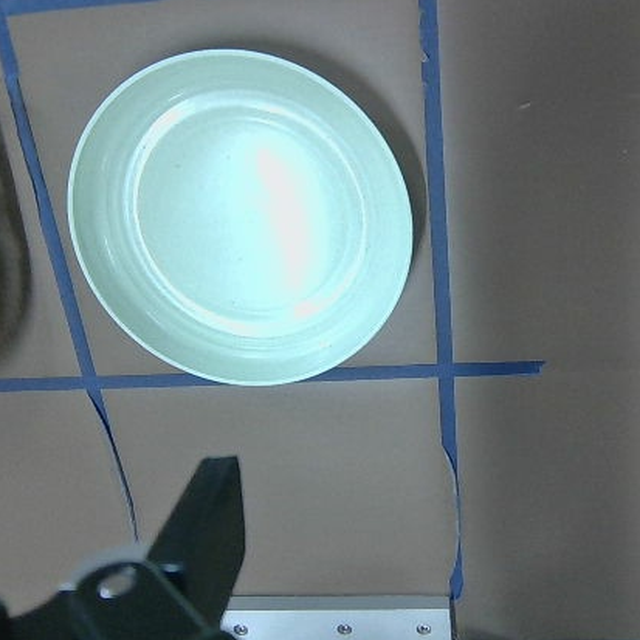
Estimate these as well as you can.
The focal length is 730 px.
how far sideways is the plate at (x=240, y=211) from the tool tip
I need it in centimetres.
11.4 cm to the left

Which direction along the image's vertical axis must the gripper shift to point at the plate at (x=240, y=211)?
up

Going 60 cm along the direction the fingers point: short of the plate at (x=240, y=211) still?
no

